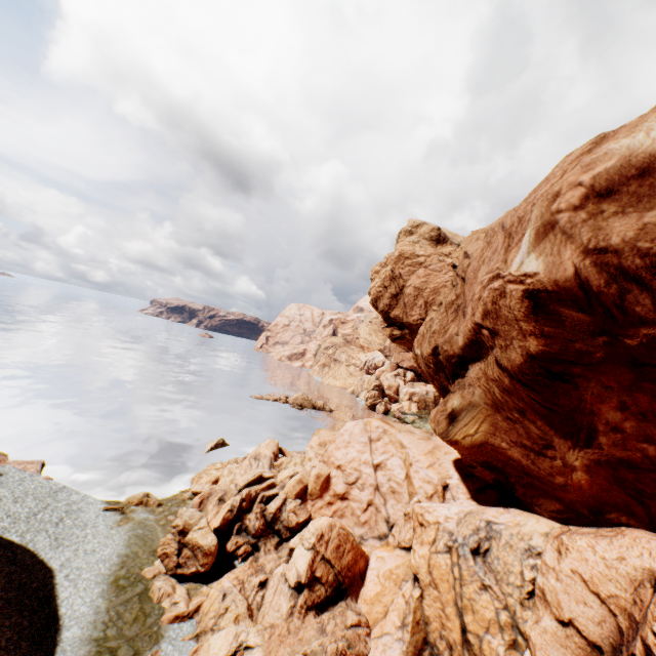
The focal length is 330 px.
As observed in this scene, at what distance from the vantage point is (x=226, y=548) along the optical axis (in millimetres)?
20844

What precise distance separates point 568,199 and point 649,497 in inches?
408

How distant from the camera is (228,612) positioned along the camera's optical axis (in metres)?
16.2

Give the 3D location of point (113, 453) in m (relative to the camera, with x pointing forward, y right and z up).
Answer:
(32.31, -21.15, -12.37)

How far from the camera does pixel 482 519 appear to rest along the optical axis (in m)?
14.5

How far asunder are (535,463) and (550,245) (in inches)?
332

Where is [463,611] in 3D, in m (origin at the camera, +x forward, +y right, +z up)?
(13.22, 5.47, -11.42)

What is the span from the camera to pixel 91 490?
85.3 ft

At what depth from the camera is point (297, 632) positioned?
14.9 m

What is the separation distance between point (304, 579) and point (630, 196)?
19.9m

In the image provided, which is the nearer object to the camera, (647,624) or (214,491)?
(647,624)

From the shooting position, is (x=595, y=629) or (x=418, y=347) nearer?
(x=595, y=629)

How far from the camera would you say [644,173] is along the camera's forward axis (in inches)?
355

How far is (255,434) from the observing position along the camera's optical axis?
1833 inches

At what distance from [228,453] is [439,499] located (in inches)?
1061

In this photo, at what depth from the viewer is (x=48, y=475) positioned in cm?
2664

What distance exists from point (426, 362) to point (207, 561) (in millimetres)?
17320

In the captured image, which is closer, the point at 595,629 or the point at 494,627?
the point at 595,629

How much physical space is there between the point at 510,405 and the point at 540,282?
524 cm

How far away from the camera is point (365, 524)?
2144cm

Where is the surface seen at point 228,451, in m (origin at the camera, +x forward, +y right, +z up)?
(38.81, -11.83, -14.62)

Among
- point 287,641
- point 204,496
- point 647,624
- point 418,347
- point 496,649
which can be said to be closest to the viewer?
point 647,624

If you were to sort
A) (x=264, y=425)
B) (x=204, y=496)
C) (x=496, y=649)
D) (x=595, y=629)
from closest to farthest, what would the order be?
(x=595, y=629), (x=496, y=649), (x=204, y=496), (x=264, y=425)
